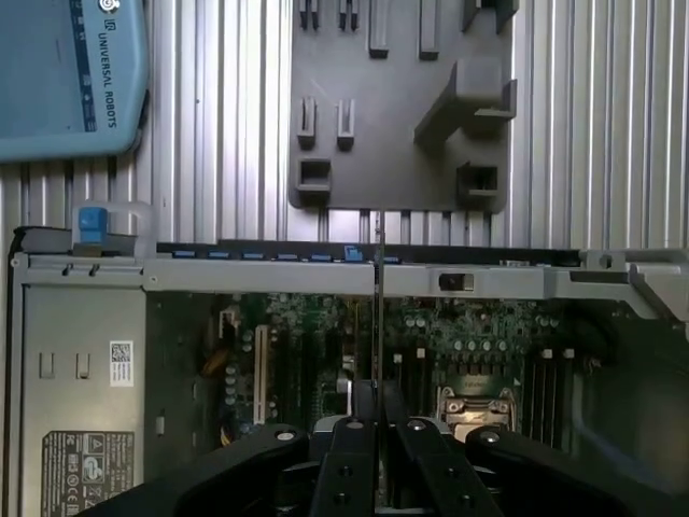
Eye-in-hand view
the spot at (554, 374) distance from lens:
39.2cm
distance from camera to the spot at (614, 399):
34.3cm
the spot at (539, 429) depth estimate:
39.3cm
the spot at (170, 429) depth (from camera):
27.9cm
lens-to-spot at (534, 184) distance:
41.1cm
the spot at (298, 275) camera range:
23.3cm
